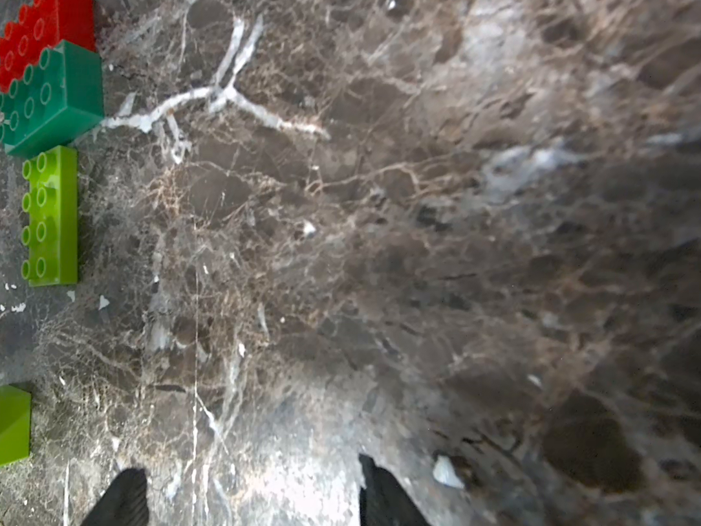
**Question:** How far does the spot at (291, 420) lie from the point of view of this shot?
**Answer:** 13.5 centimetres

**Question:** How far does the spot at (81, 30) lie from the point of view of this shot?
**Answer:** 18.1 centimetres

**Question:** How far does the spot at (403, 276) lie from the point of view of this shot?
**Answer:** 12.1 centimetres

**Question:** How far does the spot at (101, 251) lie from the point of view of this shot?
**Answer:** 18.0 centimetres

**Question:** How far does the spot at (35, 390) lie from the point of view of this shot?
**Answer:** 20.5 centimetres

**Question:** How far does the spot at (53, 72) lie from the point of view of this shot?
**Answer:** 17.0 centimetres

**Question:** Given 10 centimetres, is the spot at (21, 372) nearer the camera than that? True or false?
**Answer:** false

